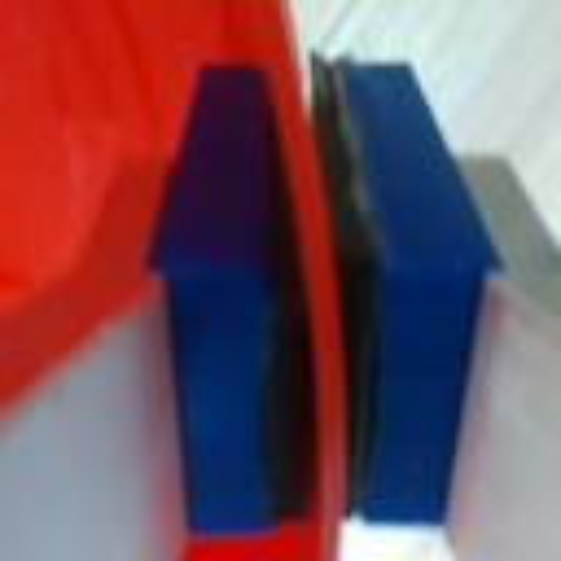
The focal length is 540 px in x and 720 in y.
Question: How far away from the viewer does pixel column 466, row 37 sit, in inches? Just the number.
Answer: 7.0

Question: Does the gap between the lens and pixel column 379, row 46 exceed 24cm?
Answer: no

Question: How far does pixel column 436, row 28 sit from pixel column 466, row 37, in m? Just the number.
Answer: 0.010

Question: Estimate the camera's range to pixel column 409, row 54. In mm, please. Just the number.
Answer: 182

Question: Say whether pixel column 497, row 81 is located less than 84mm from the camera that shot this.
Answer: no

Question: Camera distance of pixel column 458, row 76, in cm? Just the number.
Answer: 18.2

